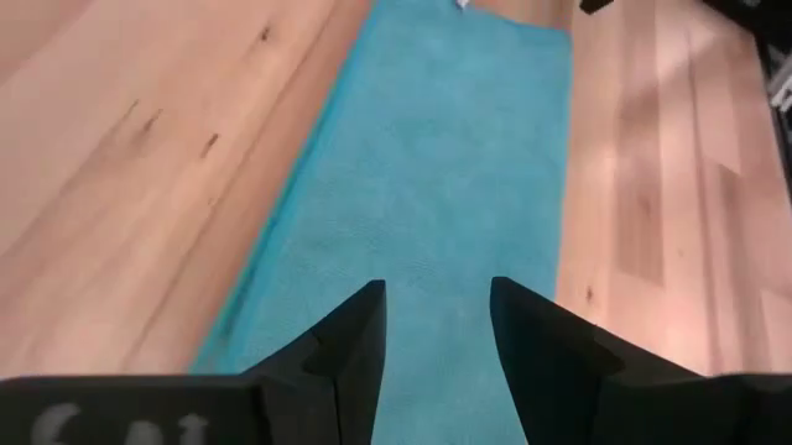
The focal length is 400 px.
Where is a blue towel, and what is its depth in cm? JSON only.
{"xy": [418, 208], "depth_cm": 21.2}
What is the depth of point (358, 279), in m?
0.186
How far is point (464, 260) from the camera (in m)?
0.209
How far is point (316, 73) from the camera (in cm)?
22.2
